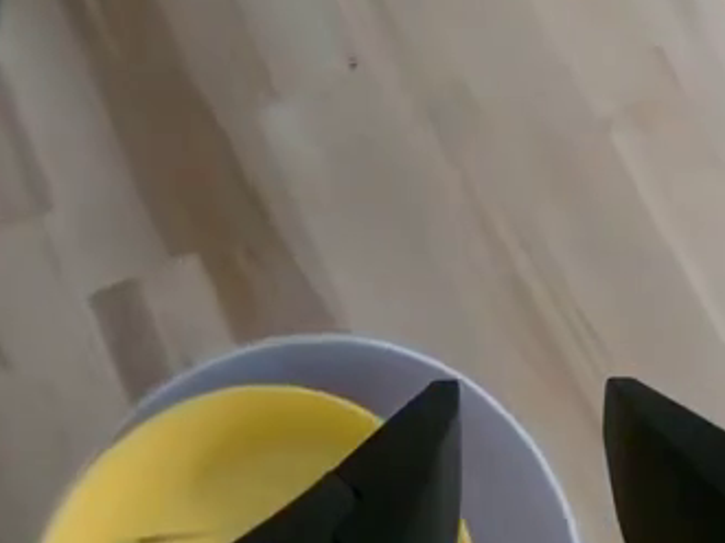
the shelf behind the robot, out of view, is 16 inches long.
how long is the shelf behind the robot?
the shelf behind the robot is 16 inches long.
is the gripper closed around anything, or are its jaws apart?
jaws apart, not gripping anything
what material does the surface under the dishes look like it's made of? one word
wood
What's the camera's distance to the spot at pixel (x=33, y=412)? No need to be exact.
around 0.29 m
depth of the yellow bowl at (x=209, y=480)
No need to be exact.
around 0.23 m
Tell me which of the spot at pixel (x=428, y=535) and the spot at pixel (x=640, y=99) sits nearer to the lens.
the spot at pixel (x=428, y=535)
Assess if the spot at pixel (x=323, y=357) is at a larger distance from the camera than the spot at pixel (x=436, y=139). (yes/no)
no
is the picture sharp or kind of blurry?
kind of blurry
